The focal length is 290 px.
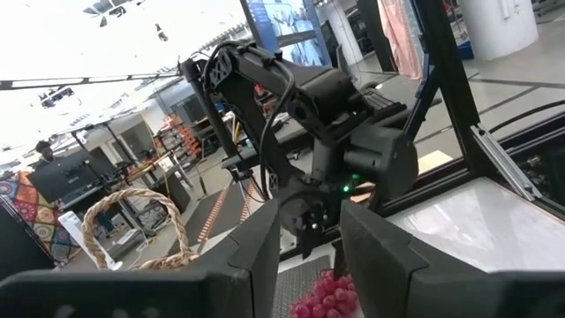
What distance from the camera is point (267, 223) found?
83mm

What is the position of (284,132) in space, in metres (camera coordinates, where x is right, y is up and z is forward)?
(-0.001, 0.109, 1.055)

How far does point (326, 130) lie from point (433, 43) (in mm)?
291

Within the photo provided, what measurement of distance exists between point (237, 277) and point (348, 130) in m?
0.298

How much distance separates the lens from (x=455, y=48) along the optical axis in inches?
18.56

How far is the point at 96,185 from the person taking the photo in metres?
3.514

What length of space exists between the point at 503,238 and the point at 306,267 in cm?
32.2

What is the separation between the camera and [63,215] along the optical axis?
3165 mm

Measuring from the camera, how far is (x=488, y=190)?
0.498 metres

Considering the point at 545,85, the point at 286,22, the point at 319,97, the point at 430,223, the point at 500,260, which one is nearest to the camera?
the point at 319,97

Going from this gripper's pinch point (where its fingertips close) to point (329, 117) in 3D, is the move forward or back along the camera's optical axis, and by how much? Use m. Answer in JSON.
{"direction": "forward", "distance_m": 0.222}

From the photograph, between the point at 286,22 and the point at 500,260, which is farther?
the point at 286,22

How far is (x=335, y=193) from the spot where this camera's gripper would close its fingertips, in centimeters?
26.4

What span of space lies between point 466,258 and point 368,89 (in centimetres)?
98.6

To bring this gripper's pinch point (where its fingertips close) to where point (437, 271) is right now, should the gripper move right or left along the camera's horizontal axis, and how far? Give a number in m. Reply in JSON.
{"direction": "right", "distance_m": 0.020}

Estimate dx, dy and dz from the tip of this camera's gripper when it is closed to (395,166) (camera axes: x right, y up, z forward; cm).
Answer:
(10.4, 1.4, 18.8)

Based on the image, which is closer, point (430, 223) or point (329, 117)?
point (329, 117)

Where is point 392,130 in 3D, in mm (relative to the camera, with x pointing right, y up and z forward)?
(113, 33, 301)

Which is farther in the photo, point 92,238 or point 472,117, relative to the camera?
point 472,117

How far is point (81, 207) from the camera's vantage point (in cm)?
339.3

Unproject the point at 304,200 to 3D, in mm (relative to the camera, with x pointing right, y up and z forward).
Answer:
(24, -48, 354)

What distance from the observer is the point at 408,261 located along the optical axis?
0.202 ft

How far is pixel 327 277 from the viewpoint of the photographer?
431 millimetres

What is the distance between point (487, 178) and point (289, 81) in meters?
0.431

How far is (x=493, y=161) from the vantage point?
19.18 inches

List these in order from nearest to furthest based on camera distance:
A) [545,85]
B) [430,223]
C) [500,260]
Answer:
1. [500,260]
2. [430,223]
3. [545,85]

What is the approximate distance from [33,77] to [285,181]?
390.0 cm
